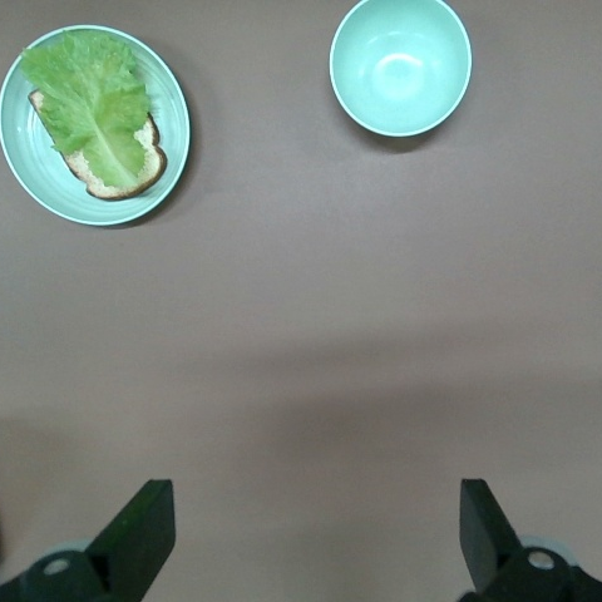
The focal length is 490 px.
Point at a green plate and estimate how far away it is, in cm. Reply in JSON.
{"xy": [19, 151], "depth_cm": 51.0}
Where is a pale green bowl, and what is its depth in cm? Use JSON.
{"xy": [401, 65], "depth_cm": 49.6}
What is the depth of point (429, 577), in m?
0.59
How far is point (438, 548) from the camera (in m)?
0.59
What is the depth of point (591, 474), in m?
0.57
